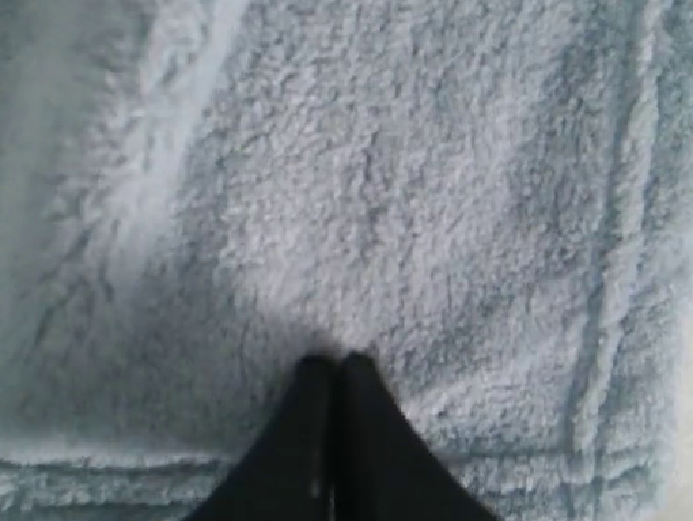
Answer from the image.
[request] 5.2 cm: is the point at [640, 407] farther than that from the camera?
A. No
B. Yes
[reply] B
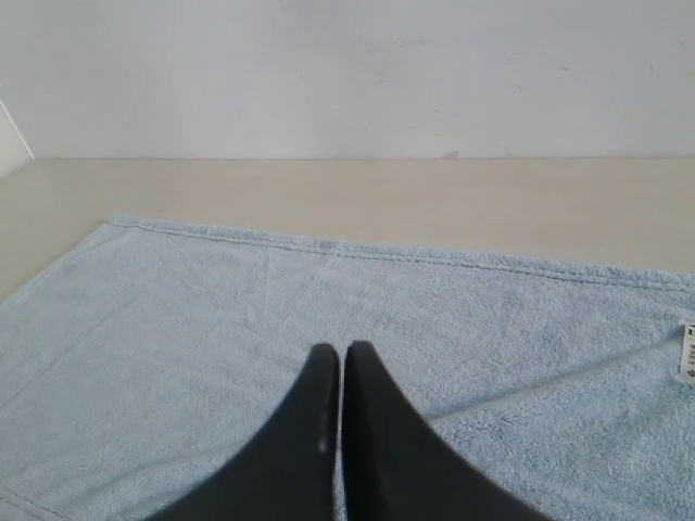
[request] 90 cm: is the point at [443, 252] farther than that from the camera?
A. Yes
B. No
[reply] B
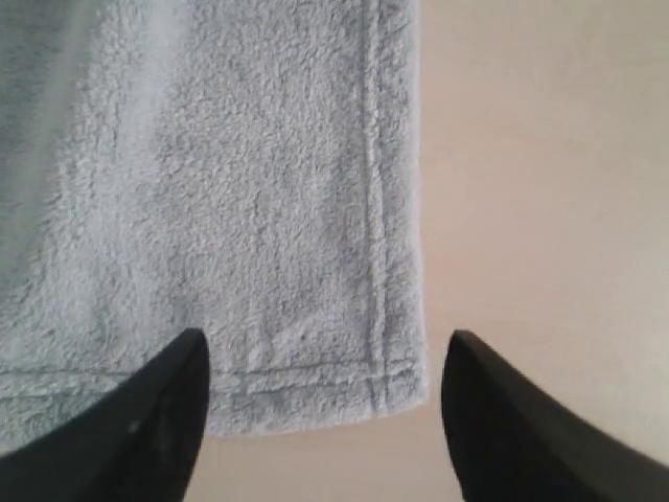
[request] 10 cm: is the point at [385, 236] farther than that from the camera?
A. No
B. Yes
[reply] B
